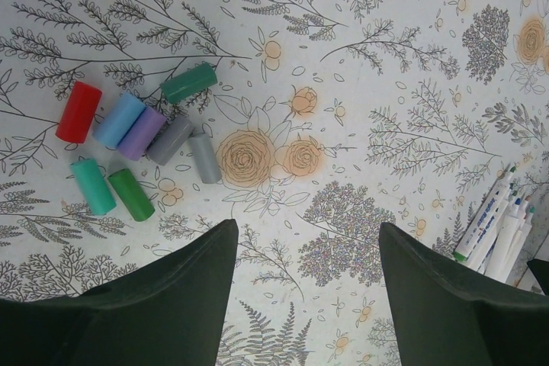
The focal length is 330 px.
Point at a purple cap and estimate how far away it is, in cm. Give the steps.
Position in the image: (136, 140)
Edges: (125, 157), (156, 111)
Apparent size = √((156 − 125)² + (157 − 111)²) = 55 px
Actual size ≈ 3.0 cm
Distance = focal length × actual size / apparent size = 330 × 3.0 / 55 = 18.0 cm
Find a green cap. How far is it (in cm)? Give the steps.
Position in the image: (197, 79)
Edges: (165, 95), (213, 71)
Apparent size = √((213 − 165)² + (95 − 71)²) = 54 px
Actual size ≈ 3.0 cm
Distance = focal length × actual size / apparent size = 330 × 3.0 / 54 = 18.3 cm
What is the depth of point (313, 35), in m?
0.214
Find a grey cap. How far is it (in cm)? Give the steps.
Position in the image: (200, 142)
Edges: (197, 134), (212, 183)
Apparent size = √((212 − 197)² + (183 − 134)²) = 51 px
Actual size ≈ 3.1 cm
Distance = focal length × actual size / apparent size = 330 × 3.1 / 51 = 20.1 cm
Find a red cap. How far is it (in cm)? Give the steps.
Position in the image: (76, 120)
Edges: (68, 141), (89, 85)
Apparent size = √((89 − 68)² + (141 − 85)²) = 60 px
Actual size ≈ 3.0 cm
Distance = focal length × actual size / apparent size = 330 × 3.0 / 60 = 16.5 cm
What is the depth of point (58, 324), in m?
0.046
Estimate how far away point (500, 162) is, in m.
0.333
